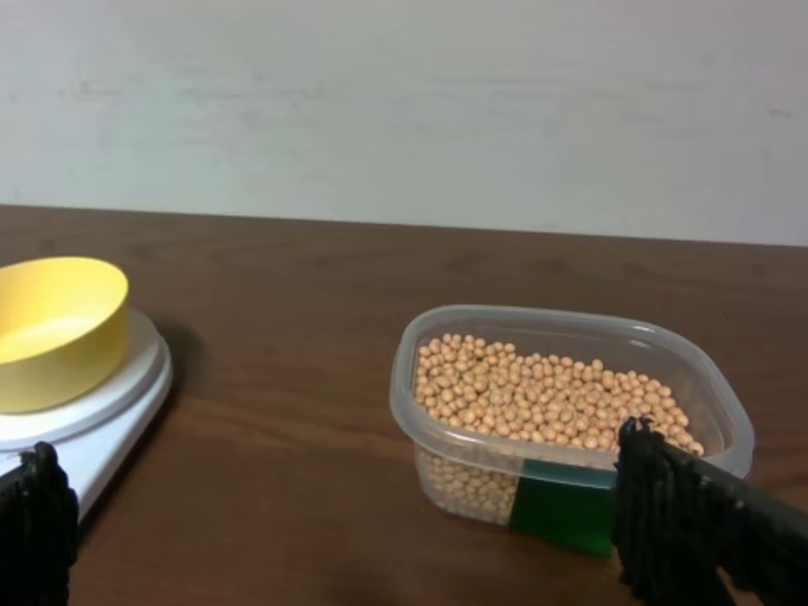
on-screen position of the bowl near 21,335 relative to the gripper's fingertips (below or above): Above.
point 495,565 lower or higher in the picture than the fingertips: Lower.
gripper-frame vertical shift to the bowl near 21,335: Down: 10.2 cm.
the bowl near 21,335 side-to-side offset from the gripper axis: Left: 20.8 cm.
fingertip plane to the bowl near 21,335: 24.9 cm.
